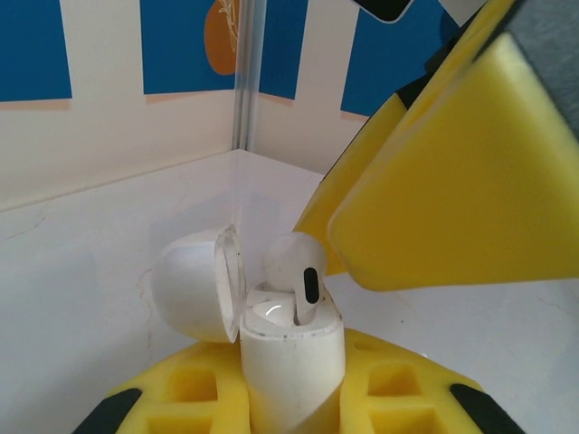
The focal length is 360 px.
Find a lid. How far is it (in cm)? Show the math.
Location: (197, 284)
Opposite edges: (190, 235), (207, 340)
Apparent size = √((207 − 190)² + (340 − 235)²) = 106 px
Real size ≈ 2.0 cm
Distance = focal length × real size ÷ apparent size = 360 × 2.0 ÷ 106 = 6.8 cm
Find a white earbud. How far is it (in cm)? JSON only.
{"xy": [294, 262], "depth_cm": 7.9}
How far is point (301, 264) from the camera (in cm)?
7.9
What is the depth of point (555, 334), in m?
0.37
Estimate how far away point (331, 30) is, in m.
0.70
